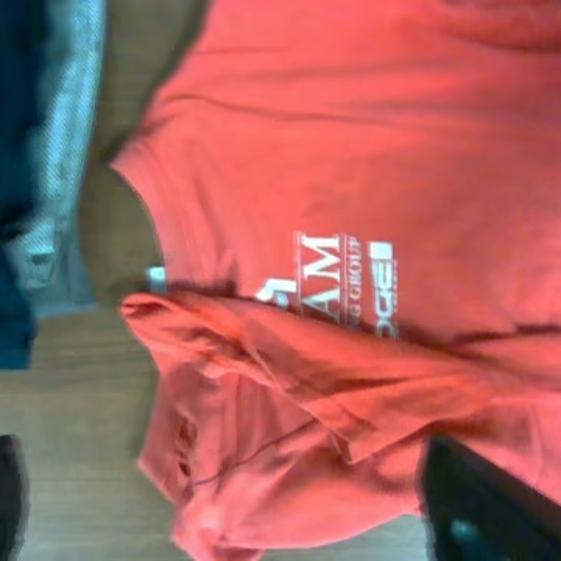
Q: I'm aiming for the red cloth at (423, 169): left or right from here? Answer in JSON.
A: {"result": "right"}
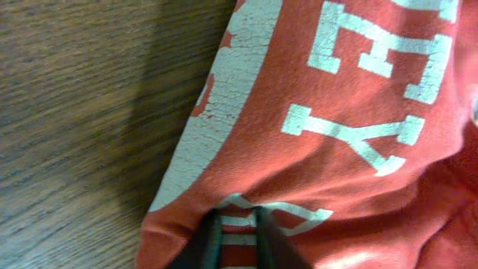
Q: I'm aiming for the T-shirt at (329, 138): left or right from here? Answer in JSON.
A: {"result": "right"}
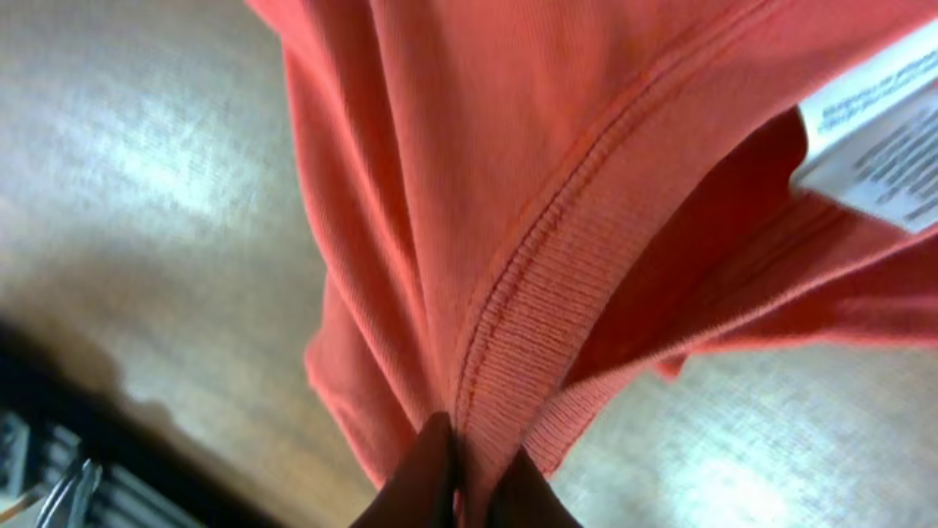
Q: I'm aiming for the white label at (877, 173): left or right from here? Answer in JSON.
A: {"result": "right"}
